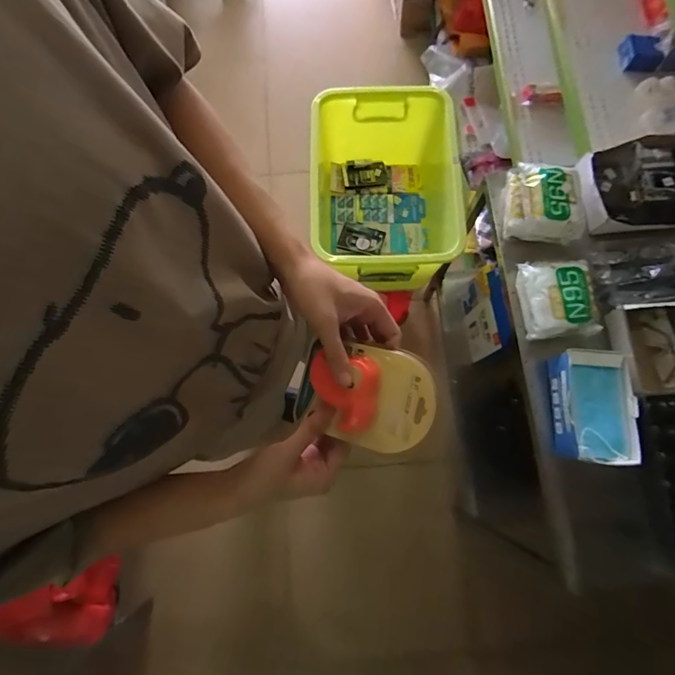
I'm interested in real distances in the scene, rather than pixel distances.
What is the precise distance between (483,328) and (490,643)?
0.97 metres

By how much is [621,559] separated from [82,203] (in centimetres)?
97.0

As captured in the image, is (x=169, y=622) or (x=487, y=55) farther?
(x=487, y=55)

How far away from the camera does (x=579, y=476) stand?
0.87 metres

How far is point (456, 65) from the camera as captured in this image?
1.69 metres

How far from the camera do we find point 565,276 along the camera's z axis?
750mm

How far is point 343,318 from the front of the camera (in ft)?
1.40

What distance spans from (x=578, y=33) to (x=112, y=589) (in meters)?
2.01

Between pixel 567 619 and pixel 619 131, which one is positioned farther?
pixel 567 619

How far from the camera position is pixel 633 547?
751 mm

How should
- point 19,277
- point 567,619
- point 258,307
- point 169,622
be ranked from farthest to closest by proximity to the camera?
point 169,622 > point 567,619 > point 258,307 > point 19,277

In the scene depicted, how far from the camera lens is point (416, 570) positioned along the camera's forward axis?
137.3cm

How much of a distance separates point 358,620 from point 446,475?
0.55 meters

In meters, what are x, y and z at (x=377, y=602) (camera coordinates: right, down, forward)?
(0.132, 0.873, 1.353)

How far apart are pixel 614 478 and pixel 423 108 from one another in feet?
3.43

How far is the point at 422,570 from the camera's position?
137.0 centimetres

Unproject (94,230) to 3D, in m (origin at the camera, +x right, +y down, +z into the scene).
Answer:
(-0.135, -0.060, 0.228)

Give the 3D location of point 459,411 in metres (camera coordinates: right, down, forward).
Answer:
(0.441, 0.266, 1.482)

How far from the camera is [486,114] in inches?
63.41

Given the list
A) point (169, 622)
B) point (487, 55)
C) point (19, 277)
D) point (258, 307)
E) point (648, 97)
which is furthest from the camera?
point (487, 55)

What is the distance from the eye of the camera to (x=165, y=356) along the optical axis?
1.063 ft

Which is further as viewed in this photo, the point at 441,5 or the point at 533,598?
the point at 441,5

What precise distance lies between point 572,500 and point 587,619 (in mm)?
711
